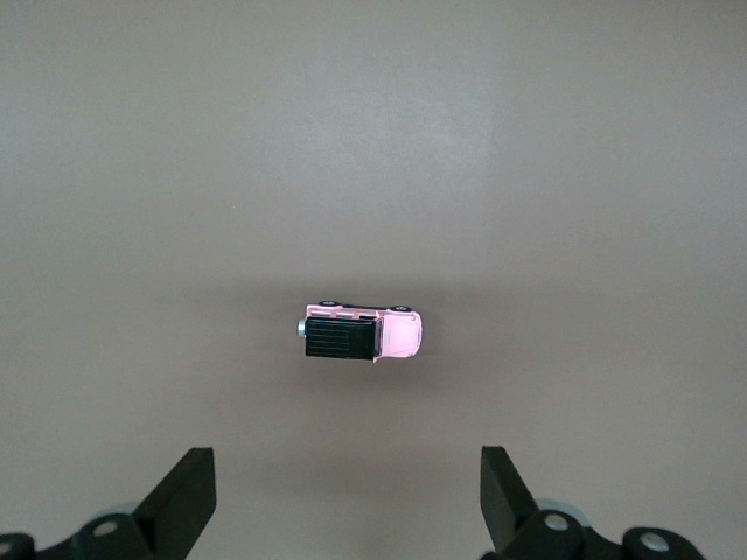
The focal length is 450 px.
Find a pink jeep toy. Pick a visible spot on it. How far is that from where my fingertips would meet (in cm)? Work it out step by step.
Where the fingertips would meet: at (348, 456), depth ≈ 16.4 cm
Pink jeep toy: at (335, 329), depth ≈ 45.4 cm
Ahead = object depth − fingertip depth = 45.4 − 16.4 = 29.0 cm
Right of the fingertips ≈ -3.1 cm
Down from the fingertips ≈ -1.8 cm
Straight-line distance = √(ahead² + right² + down²) = √(29.0² + (-3.1)² + (-1.8)²) = 29.2 cm
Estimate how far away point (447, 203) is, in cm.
49.0
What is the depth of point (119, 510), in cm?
55.9
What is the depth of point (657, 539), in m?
0.094
